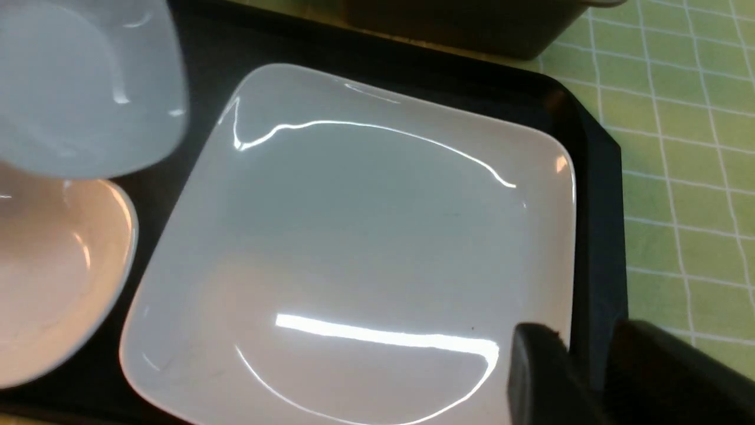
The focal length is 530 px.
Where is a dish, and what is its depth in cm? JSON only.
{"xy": [365, 245], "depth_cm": 33.9}
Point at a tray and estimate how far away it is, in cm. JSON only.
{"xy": [237, 36], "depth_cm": 40.4}
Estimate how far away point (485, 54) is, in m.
0.432
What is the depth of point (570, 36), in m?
0.458
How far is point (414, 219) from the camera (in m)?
0.352
